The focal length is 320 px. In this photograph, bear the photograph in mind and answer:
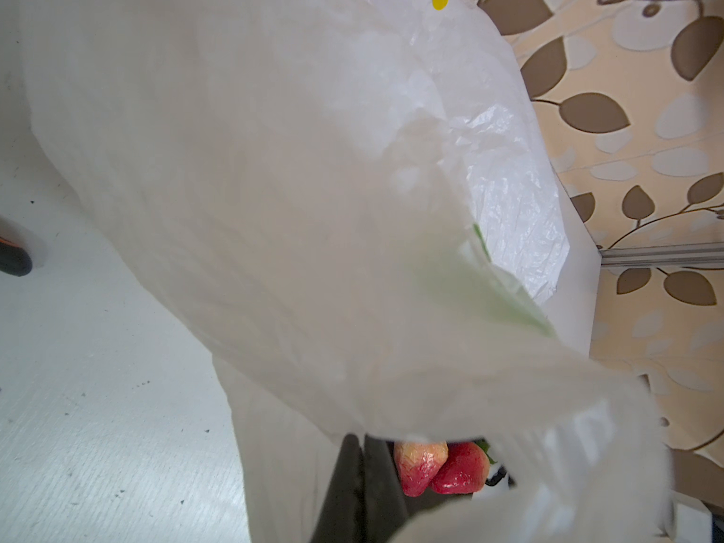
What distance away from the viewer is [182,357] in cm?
22.2

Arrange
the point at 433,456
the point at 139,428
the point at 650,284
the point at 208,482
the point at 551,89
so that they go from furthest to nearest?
1. the point at 650,284
2. the point at 551,89
3. the point at 433,456
4. the point at 208,482
5. the point at 139,428

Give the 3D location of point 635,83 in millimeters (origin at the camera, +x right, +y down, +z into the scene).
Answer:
(420, -269, 482)

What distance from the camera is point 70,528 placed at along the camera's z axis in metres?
0.184

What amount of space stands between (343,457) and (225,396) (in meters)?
0.190

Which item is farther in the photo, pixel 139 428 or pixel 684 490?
pixel 684 490

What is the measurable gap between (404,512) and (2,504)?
23.6 centimetres

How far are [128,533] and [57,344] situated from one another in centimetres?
12.1

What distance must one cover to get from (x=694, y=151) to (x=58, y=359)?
85.7 cm

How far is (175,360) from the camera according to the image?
0.721 ft

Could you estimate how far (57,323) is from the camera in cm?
18.4

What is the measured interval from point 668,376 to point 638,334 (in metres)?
0.099

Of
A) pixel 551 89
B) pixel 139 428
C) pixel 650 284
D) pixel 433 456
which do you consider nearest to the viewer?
pixel 139 428

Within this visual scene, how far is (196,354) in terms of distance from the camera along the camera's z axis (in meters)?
0.228

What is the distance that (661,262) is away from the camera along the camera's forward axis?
2.472 feet

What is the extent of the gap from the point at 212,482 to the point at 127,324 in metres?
0.123

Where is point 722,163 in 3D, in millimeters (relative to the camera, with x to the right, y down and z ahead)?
(615, -173, 533)

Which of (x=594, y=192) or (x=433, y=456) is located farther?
(x=594, y=192)

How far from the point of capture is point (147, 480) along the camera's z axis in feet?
0.682

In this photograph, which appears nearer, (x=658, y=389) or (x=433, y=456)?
(x=433, y=456)

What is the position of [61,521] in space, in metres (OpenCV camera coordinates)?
(-0.174, 0.135, 0.182)

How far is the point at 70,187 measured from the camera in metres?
0.189

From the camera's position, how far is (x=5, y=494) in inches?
6.68
